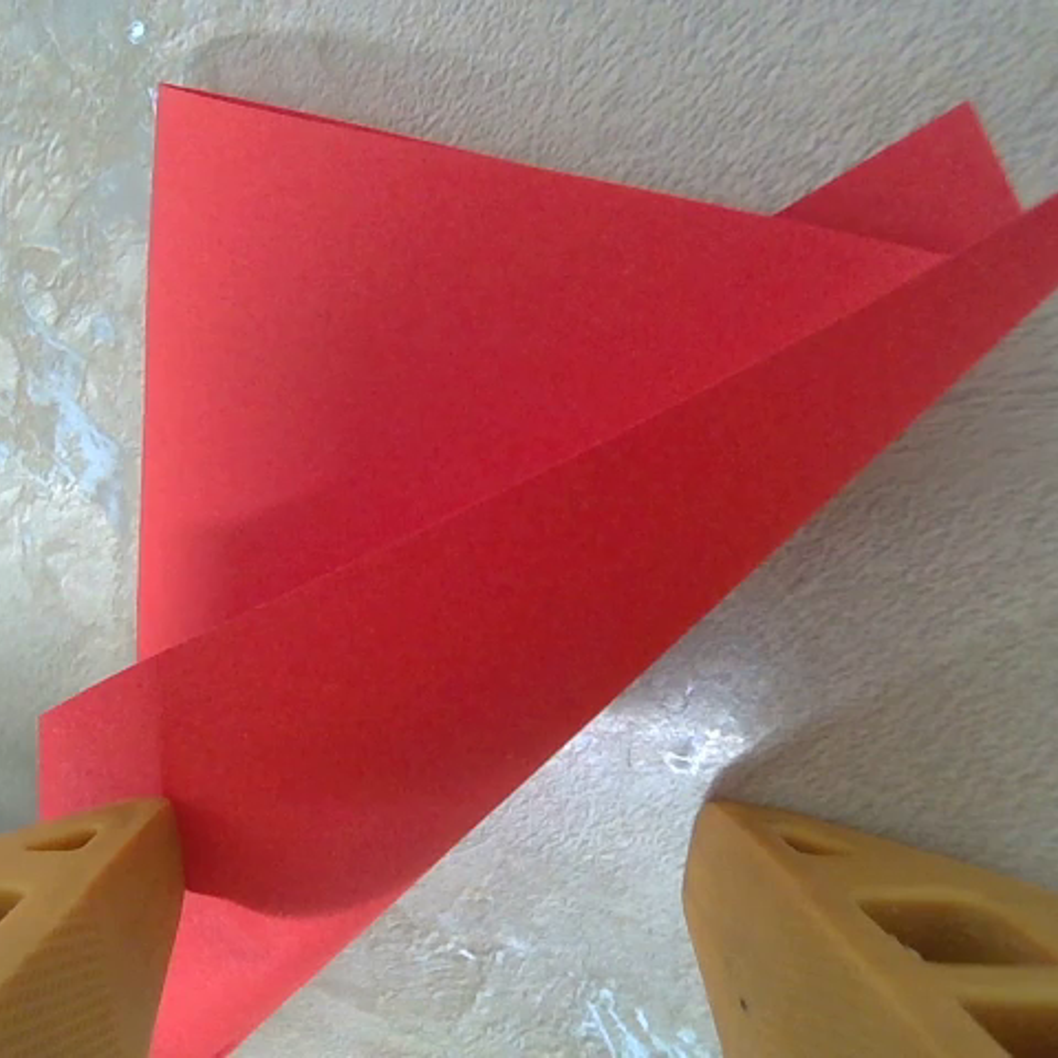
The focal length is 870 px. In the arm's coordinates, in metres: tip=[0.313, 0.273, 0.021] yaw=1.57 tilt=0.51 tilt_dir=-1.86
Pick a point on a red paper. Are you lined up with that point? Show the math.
Red paper: at (488, 413)
Spot straight below the gripper: (442, 836)
Offset right in the image ≈ 0.001 m
Offset up in the image ≈ 0.045 m
Image right, in the arm's axes = (cos(yaw), sin(yaw)) = (cos(1.57), sin(1.57)) = (0.001, 1.000)
Image up, in the arm's axes = (-sin(yaw), cos(yaw)) = (-1.000, 0.001)
Move = offset right × image right + offset up × image up = 0.001 × (0.001, 1.000) + 0.045 × (-1.000, 0.001) = (-0.045, 0.001) m
Goal = tip + move = (0.313, 0.273) + (-0.045, 0.001) = (0.268, 0.274) m
Distance to move = √((-0.045)² + 0.001²) = 0.045 m
Lined up (within 0.02 m)? 0.045 ≥ 0.02, so no
